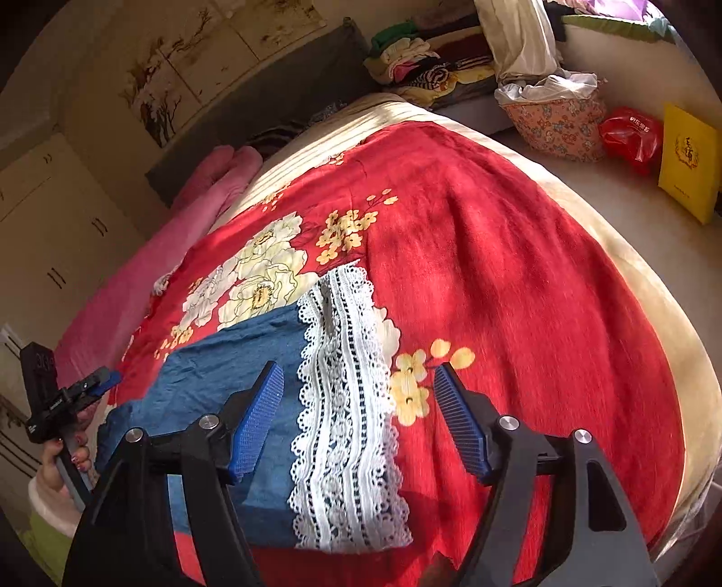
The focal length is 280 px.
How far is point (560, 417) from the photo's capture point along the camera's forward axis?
10.5 cm

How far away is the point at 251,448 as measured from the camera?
0.246ft

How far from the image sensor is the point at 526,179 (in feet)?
0.69

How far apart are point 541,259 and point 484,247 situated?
0.148 ft

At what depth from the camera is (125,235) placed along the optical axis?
215.4 centimetres

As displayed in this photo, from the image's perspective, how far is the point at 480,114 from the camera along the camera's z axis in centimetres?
113.3

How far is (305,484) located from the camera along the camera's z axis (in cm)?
13.2

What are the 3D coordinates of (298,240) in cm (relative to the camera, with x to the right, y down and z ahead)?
(-8.5, -7.9, 37.8)

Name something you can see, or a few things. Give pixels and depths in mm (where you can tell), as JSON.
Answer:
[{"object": "floral basket", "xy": [559, 121], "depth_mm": 763}, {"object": "red bag", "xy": [631, 139]}, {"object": "lace hem", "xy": [343, 392]}, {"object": "yellow box", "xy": [689, 163]}]

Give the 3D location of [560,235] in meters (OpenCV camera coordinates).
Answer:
(0.153, -0.047, 0.166)

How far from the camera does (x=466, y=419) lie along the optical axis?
8.0cm

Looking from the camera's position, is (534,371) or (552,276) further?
(552,276)

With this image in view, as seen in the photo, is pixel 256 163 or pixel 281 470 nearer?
pixel 281 470

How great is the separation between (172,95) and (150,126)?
36.3 centimetres

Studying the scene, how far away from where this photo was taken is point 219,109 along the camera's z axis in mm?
1607

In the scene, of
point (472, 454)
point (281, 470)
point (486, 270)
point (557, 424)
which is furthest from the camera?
point (486, 270)

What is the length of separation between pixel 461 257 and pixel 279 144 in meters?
1.66
